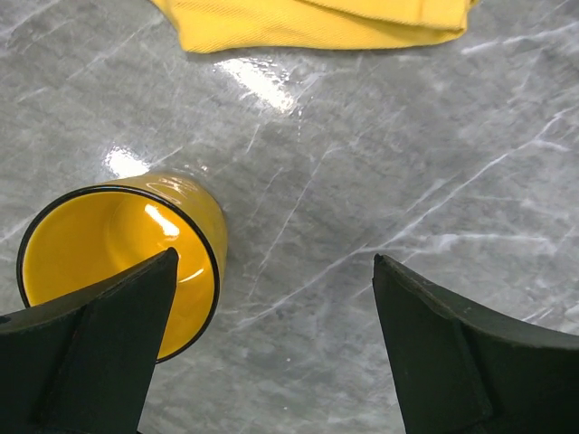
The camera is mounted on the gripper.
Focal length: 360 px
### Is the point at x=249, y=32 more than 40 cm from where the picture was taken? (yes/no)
No

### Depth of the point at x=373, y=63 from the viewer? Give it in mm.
229 mm

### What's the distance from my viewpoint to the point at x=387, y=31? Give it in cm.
20.8 cm

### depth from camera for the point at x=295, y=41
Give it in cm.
20.7 cm

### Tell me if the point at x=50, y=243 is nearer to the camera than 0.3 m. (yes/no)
Yes

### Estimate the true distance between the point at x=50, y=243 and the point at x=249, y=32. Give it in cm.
15.2 cm

